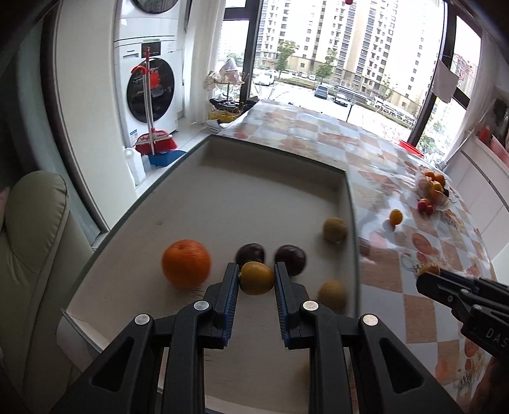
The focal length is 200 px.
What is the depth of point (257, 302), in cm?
15.1
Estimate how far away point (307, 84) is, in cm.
255.3
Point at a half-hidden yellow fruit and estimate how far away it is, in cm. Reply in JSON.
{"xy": [257, 276], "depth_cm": 11.1}
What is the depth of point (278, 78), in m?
2.587
